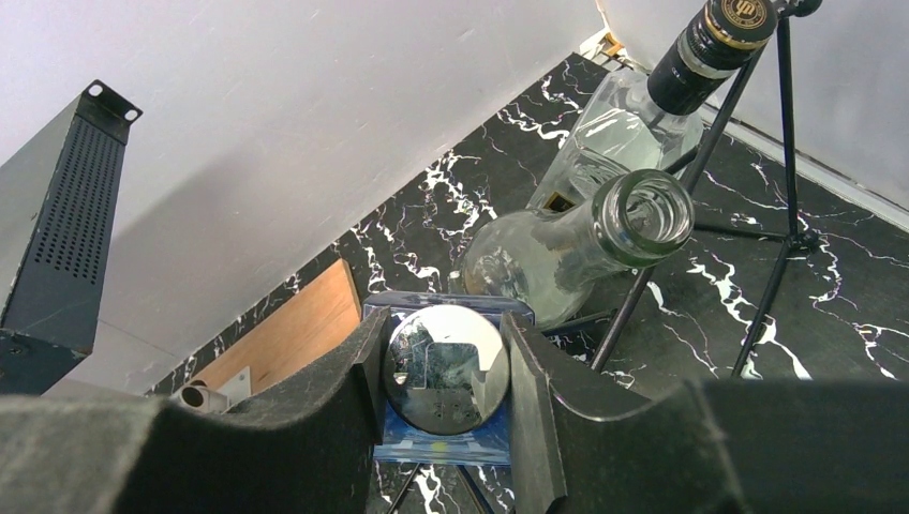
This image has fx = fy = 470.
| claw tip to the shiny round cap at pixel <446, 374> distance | 33 mm. |
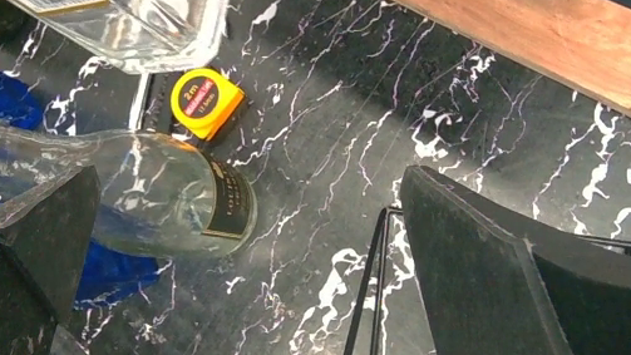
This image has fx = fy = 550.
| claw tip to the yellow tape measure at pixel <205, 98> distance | 343 mm. |
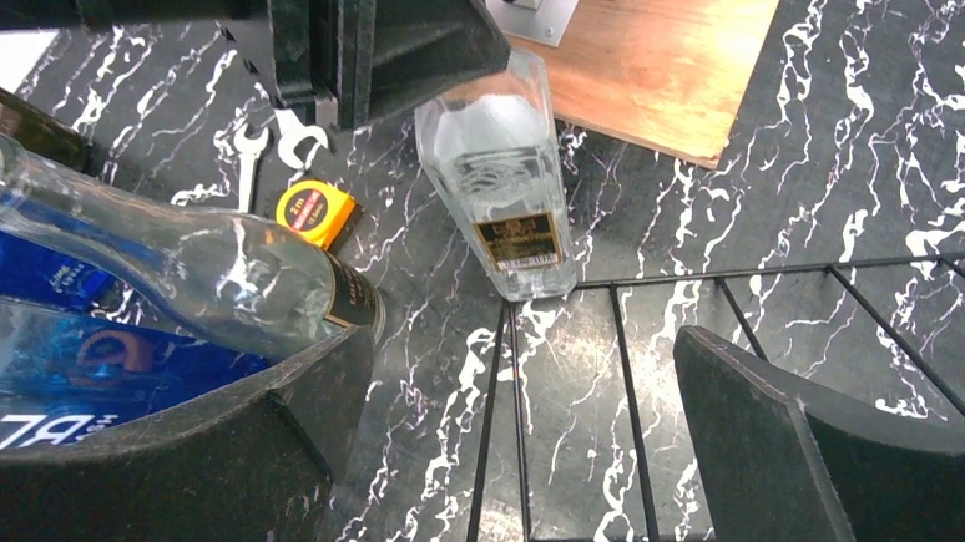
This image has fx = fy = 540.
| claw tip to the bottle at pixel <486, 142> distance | 120 mm. |
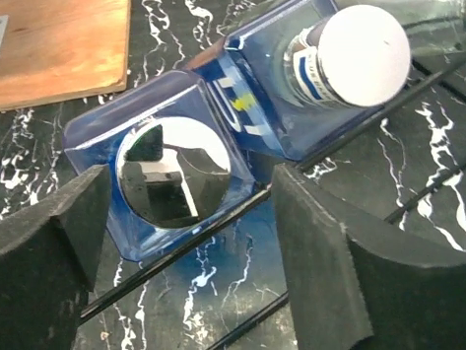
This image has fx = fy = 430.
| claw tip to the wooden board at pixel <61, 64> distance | 405 mm. |
